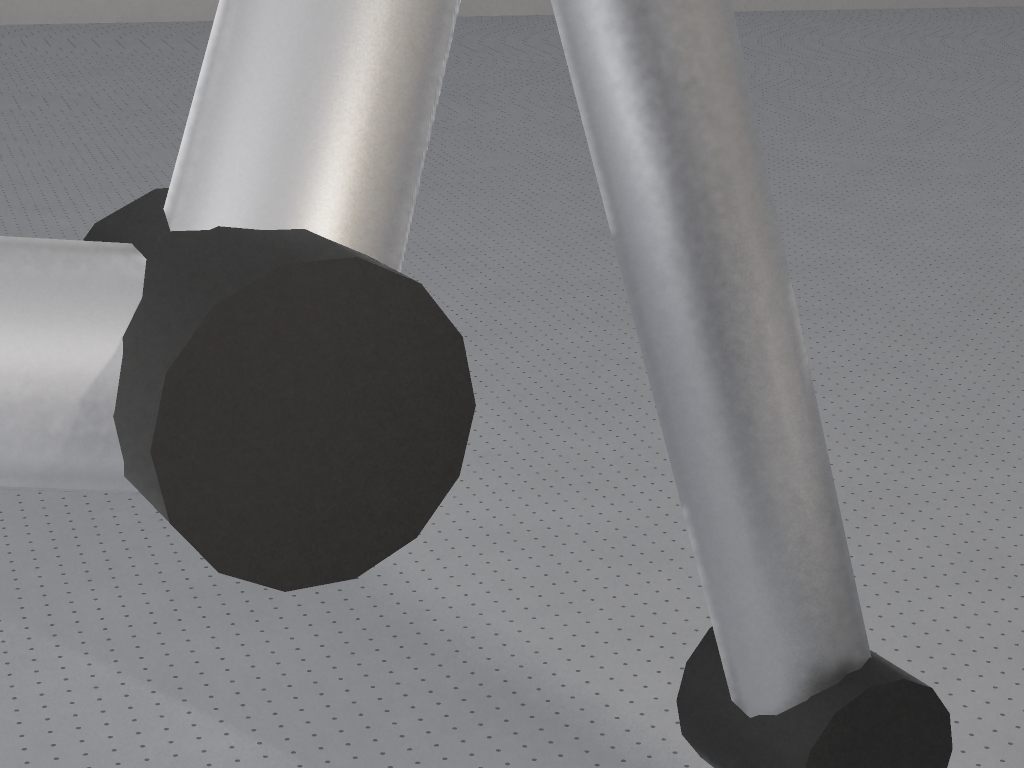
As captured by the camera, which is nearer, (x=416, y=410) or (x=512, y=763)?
(x=416, y=410)

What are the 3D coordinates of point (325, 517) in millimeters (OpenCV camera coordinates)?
(-29, 20, 282)

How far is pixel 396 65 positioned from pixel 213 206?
0.039 m

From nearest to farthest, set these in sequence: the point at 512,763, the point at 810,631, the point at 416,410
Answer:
the point at 416,410 → the point at 810,631 → the point at 512,763

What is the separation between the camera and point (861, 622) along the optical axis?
49.5cm

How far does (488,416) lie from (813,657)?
0.612m

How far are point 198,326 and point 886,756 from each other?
0.294m

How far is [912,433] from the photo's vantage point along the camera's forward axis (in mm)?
1074

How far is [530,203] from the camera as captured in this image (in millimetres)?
1650

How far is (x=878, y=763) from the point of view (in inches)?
19.43

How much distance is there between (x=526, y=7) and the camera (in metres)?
3.032

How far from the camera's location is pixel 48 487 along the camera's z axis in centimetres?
29.0

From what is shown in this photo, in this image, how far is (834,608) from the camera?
0.482 metres

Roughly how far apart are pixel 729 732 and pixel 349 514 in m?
0.251

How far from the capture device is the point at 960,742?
0.723 meters

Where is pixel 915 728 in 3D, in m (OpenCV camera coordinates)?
(0.109, 0.093, 0.497)

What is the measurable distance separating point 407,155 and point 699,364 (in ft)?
0.516

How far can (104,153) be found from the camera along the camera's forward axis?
1828 millimetres

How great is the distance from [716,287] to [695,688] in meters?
0.140

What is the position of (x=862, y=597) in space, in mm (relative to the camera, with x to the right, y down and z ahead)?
(162, 99, 852)

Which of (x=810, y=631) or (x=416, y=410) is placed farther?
(x=810, y=631)

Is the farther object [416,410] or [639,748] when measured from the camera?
[639,748]

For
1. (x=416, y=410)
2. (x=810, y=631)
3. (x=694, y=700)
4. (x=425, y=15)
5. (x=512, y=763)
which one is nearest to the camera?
(x=416, y=410)
